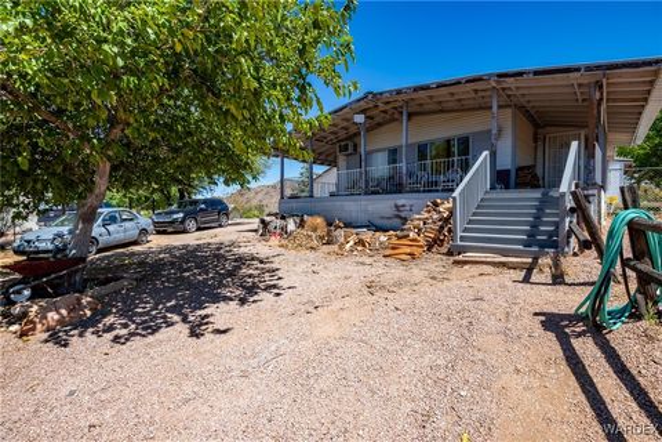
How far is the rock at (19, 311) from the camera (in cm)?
486.7
